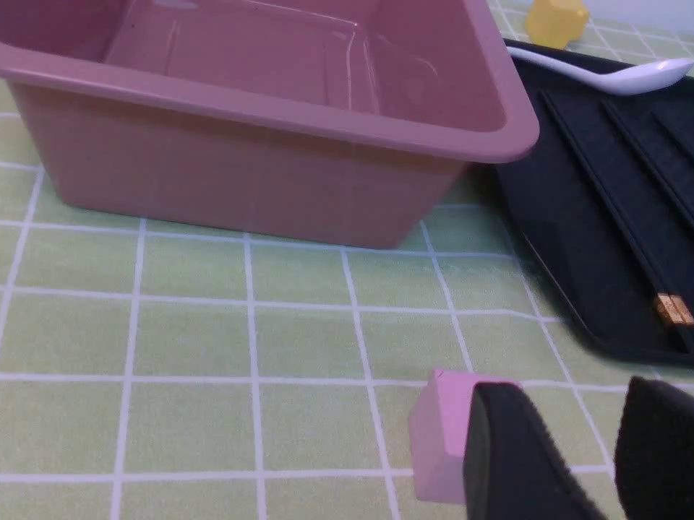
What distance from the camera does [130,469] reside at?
8.51 inches

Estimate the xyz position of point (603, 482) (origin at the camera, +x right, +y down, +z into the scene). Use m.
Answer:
(0.101, 0.087, 0.261)

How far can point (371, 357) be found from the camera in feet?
0.91

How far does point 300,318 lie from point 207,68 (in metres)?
0.20

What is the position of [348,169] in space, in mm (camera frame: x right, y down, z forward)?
(1, -37, 265)

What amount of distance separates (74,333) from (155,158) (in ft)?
0.25

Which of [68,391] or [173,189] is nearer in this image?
[68,391]

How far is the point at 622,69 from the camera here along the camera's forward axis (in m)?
0.53

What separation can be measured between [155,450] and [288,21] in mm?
344

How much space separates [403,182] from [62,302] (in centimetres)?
14.6

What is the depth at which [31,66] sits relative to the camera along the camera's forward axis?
21.2 centimetres

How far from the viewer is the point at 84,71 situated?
21.7 cm

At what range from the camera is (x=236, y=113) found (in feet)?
0.74

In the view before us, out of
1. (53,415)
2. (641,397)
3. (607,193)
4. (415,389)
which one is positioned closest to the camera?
(641,397)

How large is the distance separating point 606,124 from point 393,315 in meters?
0.27

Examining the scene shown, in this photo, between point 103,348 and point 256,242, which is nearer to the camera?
point 103,348

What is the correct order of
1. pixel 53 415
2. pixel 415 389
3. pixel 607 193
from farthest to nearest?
1. pixel 607 193
2. pixel 415 389
3. pixel 53 415

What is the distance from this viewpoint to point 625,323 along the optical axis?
328mm

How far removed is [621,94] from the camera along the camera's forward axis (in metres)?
0.51

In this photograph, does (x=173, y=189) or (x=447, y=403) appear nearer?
(x=447, y=403)

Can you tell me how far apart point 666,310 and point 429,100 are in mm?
162

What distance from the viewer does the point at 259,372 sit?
256 mm

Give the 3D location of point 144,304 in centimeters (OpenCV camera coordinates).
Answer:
(-8.3, 1.8, 26.5)
